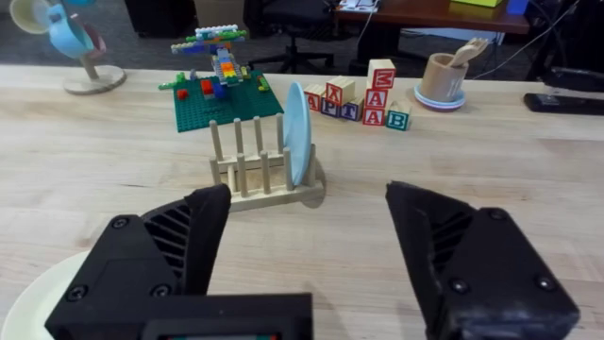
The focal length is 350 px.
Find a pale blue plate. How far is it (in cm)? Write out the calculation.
Pixel: (296, 117)
Opposite edges: (297, 82), (297, 184)
Size in the image = 184 - 82 = 102 px
True size ~ 10.5 cm
Distance = focal length * true size / size in the image = 350 * 10.5 / 102 = 36.0 cm
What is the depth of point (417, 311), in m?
0.294
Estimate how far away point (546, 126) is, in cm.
51.0
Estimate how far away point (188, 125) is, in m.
0.510
